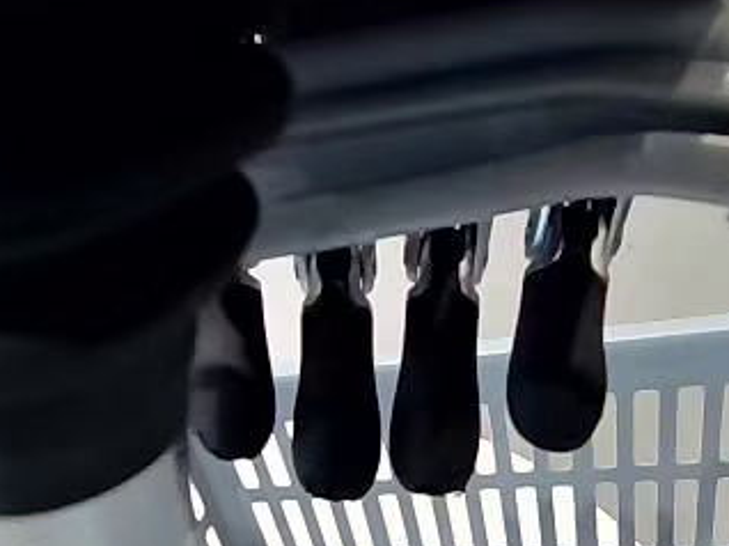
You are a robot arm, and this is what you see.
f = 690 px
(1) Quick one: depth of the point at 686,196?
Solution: Approx. 77 mm
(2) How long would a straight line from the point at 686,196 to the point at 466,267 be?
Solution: Approx. 51 mm
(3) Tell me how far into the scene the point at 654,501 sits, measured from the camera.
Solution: Approx. 300 mm
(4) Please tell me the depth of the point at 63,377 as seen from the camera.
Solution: Approx. 60 mm
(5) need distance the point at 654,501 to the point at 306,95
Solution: Approx. 289 mm
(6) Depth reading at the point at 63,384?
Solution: Approx. 61 mm
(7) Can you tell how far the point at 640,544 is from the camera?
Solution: Approx. 308 mm
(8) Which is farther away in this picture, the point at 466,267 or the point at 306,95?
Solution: The point at 466,267
